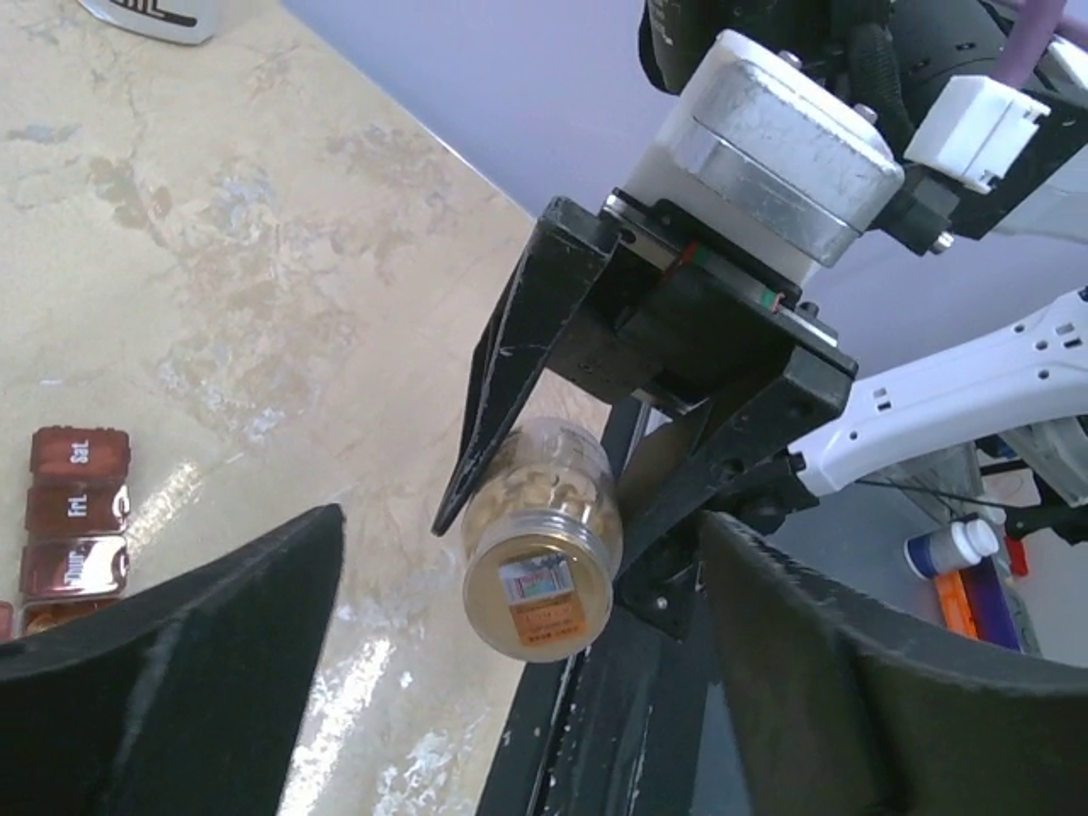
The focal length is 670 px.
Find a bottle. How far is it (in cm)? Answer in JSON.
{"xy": [541, 531], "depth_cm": 17.4}
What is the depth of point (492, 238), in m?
0.63
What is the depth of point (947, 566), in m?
0.76
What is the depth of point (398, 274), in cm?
53.6
